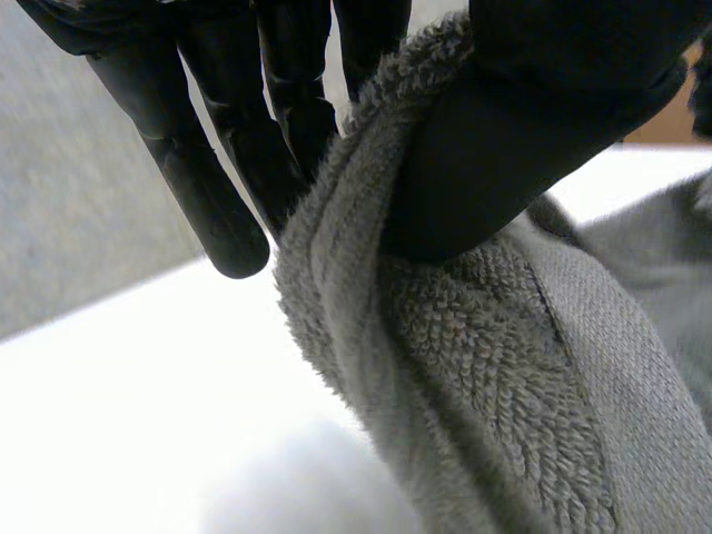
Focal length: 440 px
the spot at pixel <347, 462> depth value: 0.284 m.
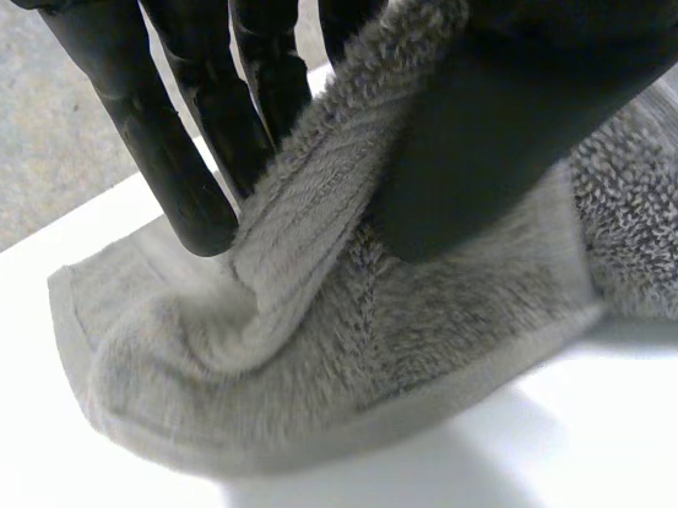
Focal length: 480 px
the spot at pixel <23, 33> depth value: 0.514 m.
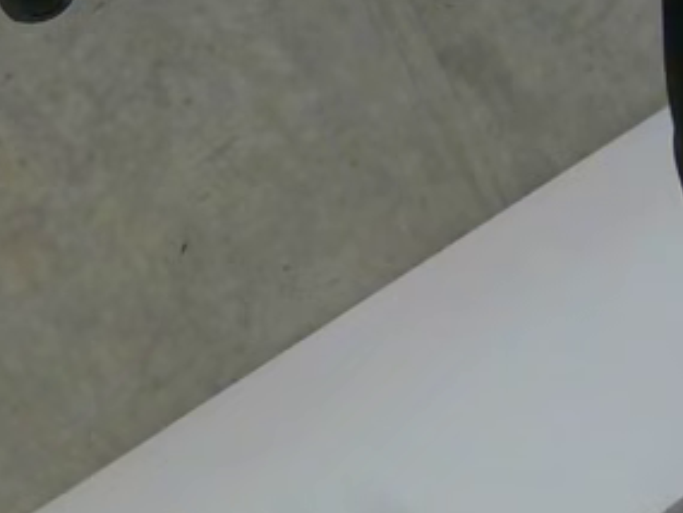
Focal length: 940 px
the spot at pixel <300, 411> depth value: 0.544 m.
